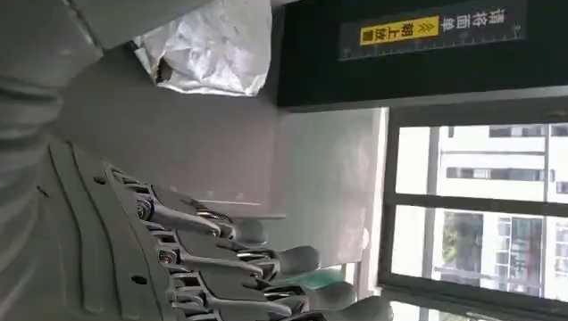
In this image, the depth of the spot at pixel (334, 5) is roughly 17 inches.
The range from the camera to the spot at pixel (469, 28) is 14 inches.
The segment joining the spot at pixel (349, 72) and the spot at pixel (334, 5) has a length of 3 inches.
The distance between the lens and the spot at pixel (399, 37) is 15 inches.
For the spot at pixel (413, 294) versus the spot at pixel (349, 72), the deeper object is the spot at pixel (413, 294).
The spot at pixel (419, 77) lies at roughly 14 inches from the camera.
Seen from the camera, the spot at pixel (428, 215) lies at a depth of 78 inches.
